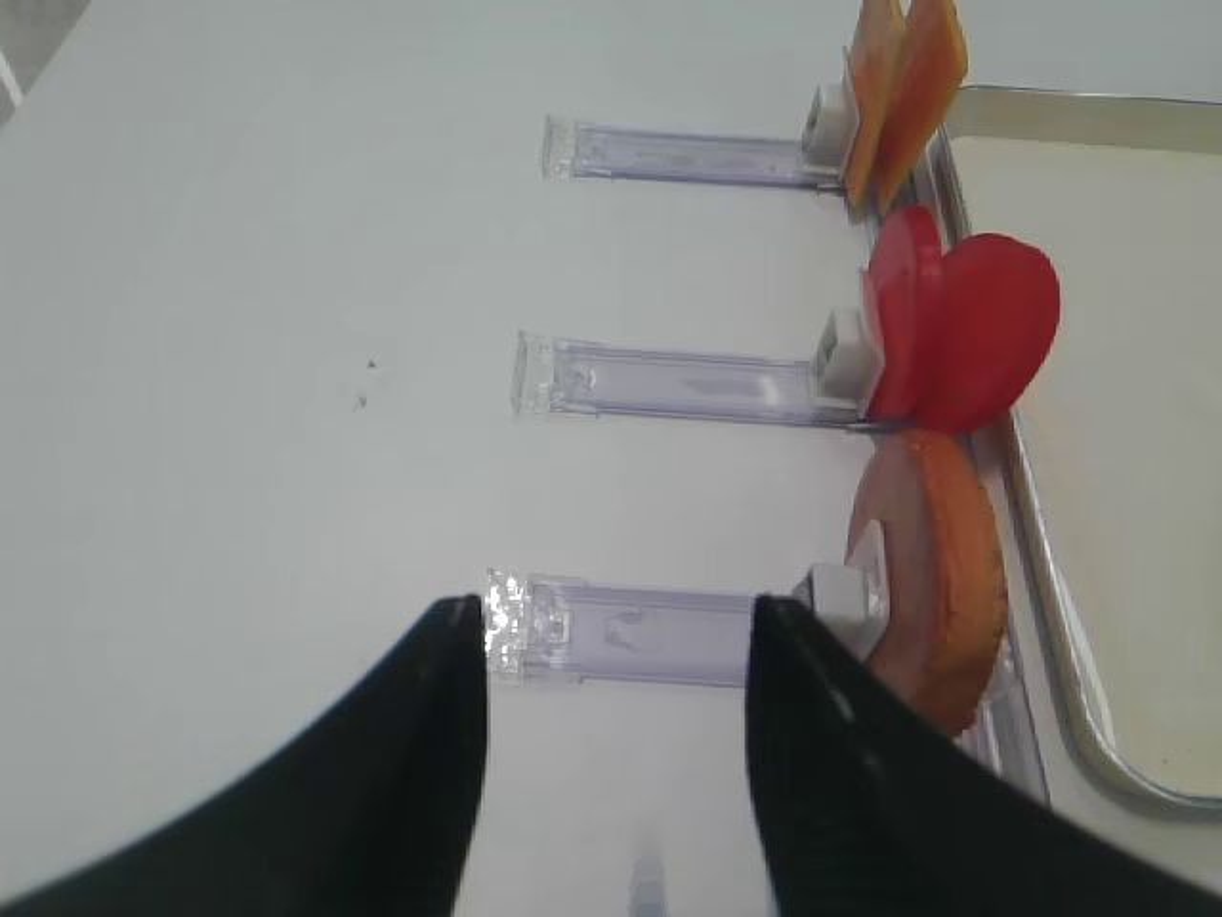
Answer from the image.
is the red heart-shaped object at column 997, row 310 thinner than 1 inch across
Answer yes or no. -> no
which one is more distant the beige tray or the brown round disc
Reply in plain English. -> Depth comparison of the beige tray and the brown round disc: the farther is the beige tray.
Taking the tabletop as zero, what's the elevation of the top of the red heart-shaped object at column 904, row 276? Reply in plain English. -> Measured up from the tabletop, the highest point of the red heart-shaped object at column 904, row 276 is at 3.0 inches.
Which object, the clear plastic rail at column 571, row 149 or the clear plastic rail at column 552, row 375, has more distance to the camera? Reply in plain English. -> Looking at the clear plastic rail at column 571, row 149 and the clear plastic rail at column 552, row 375, the one further back is the clear plastic rail at column 571, row 149.
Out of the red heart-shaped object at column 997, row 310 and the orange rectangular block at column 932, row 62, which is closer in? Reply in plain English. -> The red heart-shaped object at column 997, row 310 and the orange rectangular block at column 932, row 62 differ in depth, and the closer of them is the red heart-shaped object.
